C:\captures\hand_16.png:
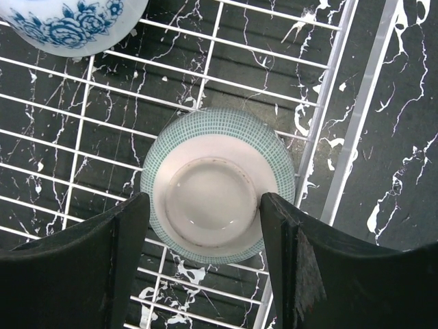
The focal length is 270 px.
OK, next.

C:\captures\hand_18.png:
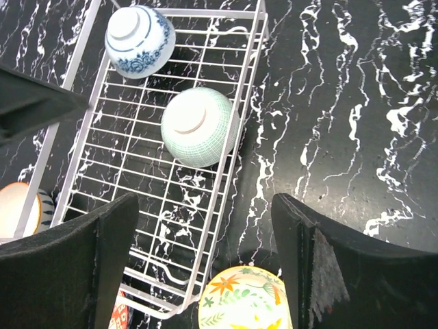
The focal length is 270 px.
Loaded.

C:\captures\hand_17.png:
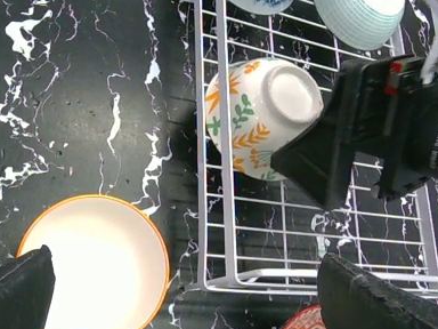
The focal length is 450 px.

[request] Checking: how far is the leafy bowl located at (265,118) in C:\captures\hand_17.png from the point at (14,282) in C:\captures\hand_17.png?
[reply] I'd say 28.8 centimetres.
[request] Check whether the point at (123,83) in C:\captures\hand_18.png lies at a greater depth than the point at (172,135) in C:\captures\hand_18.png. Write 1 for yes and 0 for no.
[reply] 1
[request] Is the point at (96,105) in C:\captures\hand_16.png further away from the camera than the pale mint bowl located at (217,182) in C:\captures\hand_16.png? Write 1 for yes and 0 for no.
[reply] 1
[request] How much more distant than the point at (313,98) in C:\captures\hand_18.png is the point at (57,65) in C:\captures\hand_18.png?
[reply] About 15.8 centimetres further away.
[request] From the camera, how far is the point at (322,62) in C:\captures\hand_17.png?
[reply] Estimated at 55.8 centimetres.
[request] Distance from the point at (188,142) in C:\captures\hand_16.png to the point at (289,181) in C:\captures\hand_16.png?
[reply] It's about 6.4 centimetres.
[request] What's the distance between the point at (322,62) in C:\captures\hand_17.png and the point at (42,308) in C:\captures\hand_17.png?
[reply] Roughly 49.1 centimetres.
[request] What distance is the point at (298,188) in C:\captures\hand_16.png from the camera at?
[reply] Depth: 24.2 centimetres.
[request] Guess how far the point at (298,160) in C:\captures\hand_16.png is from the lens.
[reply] 24.0 centimetres or so.
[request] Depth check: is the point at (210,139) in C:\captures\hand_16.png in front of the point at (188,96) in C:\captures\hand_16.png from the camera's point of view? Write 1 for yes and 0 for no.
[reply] 1
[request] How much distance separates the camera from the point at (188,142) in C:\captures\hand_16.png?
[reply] The point at (188,142) in C:\captures\hand_16.png sits about 15.5 centimetres away.
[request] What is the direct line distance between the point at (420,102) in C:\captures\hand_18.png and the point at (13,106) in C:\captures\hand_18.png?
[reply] Around 45.5 centimetres, point to point.
